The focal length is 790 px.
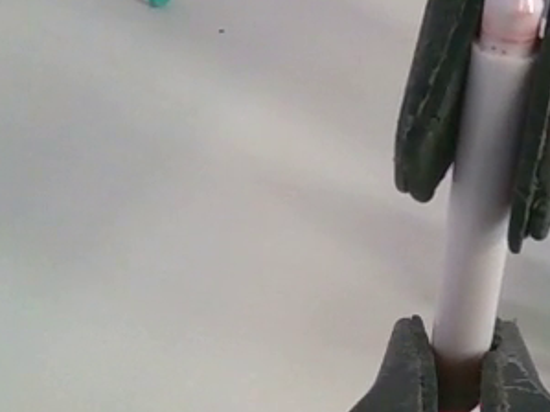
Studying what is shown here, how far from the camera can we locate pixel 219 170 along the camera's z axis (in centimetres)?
41.3

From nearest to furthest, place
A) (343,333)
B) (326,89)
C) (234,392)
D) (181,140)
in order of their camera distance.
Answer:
(234,392), (343,333), (181,140), (326,89)

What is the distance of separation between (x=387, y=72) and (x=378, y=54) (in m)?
0.017

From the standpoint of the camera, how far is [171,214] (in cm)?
39.1

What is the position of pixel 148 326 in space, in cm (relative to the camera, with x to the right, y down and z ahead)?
(-5.1, 5.1, 35.2)

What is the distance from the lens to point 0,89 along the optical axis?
423mm

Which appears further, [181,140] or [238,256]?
[181,140]

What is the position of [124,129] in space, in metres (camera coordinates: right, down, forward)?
(-0.070, -0.037, 0.419)

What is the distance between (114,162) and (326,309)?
0.123 m

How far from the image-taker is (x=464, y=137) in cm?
9.4

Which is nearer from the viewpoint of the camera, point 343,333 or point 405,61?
point 343,333

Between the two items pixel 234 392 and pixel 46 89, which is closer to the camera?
pixel 234 392

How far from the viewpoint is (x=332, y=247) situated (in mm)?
393

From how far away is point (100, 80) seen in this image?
43.8cm

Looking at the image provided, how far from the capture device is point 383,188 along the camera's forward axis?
16.63 inches

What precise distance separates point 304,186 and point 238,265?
0.061 metres

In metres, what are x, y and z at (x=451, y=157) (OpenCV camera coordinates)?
(0.022, -0.006, 0.098)

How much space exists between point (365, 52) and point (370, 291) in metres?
0.175

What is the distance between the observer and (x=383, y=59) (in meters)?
0.490

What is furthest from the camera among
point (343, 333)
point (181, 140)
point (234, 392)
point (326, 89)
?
point (326, 89)

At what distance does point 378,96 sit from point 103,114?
0.491ft

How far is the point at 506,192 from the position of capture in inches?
3.78

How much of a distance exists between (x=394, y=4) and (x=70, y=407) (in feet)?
1.082
